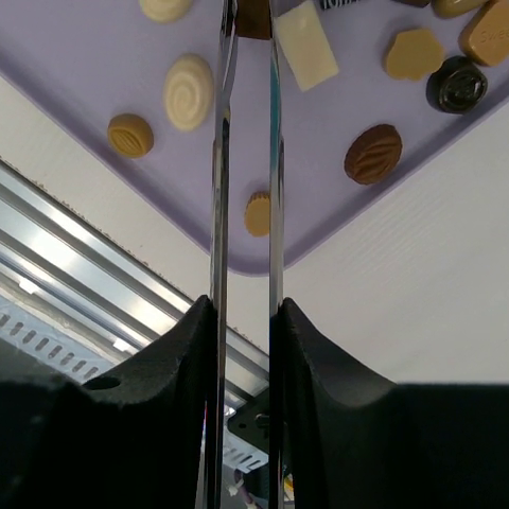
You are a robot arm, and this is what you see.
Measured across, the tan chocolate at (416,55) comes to 0.03 m.
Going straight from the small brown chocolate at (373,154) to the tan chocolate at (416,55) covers 0.05 m.
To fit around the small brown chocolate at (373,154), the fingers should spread 0.03 m.
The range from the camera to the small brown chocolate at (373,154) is 0.23 m.
